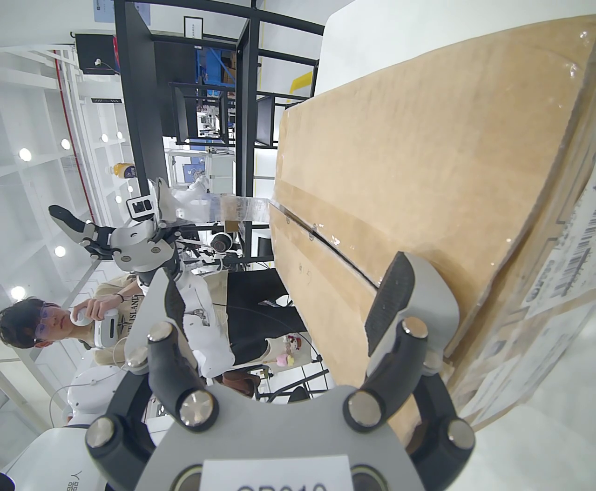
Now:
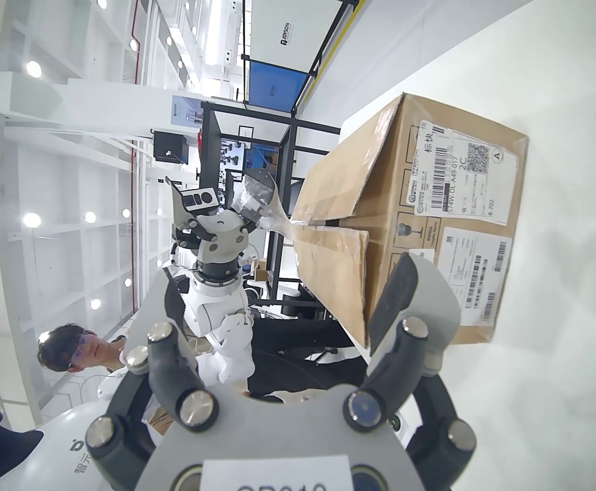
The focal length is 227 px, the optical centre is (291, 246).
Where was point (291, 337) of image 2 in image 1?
[270, 287]
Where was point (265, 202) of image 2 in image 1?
moved
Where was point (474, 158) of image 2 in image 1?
out of view
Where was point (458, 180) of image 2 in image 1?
out of view
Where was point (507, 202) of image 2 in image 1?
out of view
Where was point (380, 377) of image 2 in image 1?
on the gripper
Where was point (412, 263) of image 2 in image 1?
on the gripper
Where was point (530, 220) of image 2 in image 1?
out of view
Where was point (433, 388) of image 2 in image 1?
on the gripper
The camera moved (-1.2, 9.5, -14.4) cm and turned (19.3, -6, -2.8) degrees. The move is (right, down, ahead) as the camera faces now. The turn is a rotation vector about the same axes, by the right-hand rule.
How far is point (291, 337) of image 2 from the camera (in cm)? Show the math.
Same point in image 1: (270, 287)
Lens distortion: small
Without the rotation = (270, 287) rotated by (-19.3, 6, 2.8) degrees = (289, 374)
Disparity in y = 374 - 337 = 37 px
Pixels from centre = 374 - 246 = 128 px
Depth = (focal length * move down - pixels from centre * move ahead) / disparity = (227 * 9.5 - 128 * (-14.4)) / 37 = (2156.5 - (-1843.2)) / 37 = 3999.7 / 37 = 108.1 cm
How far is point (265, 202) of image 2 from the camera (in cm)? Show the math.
Same point in image 1: it moved, so can't triangulate
Estimated depth ~ 29.5 cm
